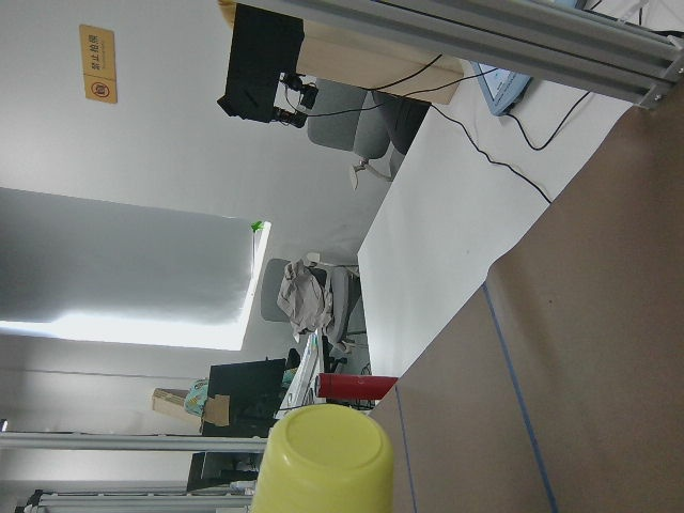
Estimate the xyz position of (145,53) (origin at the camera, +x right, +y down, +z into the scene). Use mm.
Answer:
(-972, -990, 2431)

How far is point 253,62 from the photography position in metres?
1.13

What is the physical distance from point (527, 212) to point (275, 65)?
653 mm

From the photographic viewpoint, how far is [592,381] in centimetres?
57.2

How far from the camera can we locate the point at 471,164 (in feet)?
3.63

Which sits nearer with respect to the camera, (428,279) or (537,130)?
(537,130)

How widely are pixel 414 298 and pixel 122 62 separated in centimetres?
202.6

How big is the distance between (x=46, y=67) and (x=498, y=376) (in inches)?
104.50

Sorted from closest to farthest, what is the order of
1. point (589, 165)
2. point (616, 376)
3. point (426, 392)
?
point (616, 376), point (589, 165), point (426, 392)

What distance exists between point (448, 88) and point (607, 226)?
29.02 inches

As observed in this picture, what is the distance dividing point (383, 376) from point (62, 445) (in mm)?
813

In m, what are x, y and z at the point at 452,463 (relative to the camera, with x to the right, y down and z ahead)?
(0.187, 0.358, 0.848)

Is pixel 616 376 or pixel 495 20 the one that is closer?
pixel 495 20

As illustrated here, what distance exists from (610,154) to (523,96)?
1.336 ft

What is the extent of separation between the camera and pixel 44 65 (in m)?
2.44

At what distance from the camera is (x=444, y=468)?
0.87 metres

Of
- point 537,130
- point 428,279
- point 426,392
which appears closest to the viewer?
point 537,130

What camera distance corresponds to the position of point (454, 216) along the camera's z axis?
1.16m

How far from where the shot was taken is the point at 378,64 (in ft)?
3.79

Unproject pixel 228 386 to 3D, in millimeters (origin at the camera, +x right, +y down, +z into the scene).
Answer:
(-489, 558, 2098)

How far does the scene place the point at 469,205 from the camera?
1.10 m

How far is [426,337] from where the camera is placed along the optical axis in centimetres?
121.8

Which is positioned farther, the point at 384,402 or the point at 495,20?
the point at 384,402
